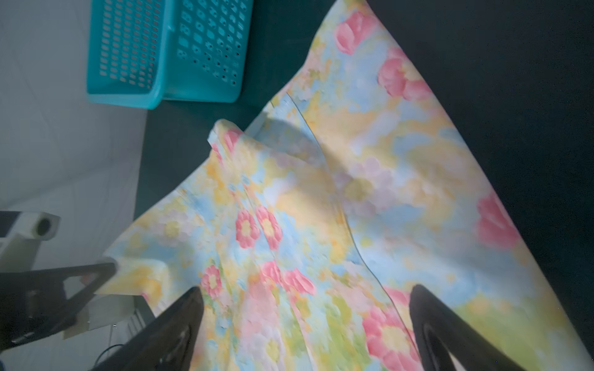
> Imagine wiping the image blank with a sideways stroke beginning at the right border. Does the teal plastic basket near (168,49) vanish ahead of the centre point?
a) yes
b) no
b
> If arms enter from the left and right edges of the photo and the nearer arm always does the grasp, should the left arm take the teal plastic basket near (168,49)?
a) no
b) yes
b
